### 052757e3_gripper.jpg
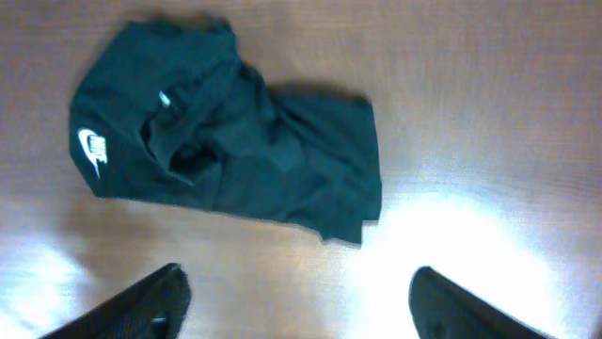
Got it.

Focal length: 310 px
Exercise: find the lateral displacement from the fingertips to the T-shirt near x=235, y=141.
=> 64 mm left
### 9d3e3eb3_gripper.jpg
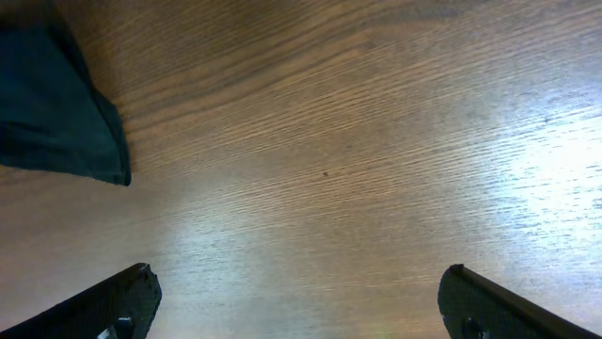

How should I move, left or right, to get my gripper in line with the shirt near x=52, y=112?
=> Left
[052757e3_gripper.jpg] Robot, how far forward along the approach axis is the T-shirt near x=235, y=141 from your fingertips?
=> 216 mm
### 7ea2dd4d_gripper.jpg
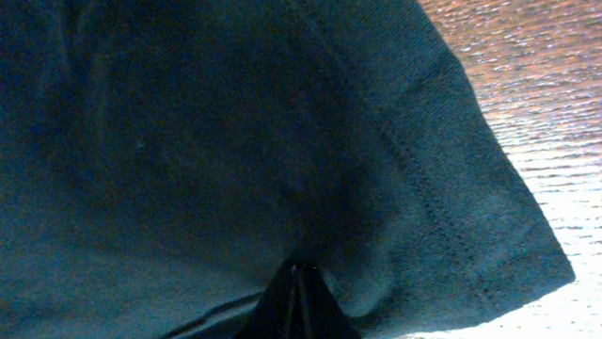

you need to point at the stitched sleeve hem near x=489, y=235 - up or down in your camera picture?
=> Up
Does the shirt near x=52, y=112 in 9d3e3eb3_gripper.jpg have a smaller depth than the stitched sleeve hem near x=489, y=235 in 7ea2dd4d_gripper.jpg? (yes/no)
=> No
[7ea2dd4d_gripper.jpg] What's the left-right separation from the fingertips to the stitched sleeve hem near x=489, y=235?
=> 51 mm right
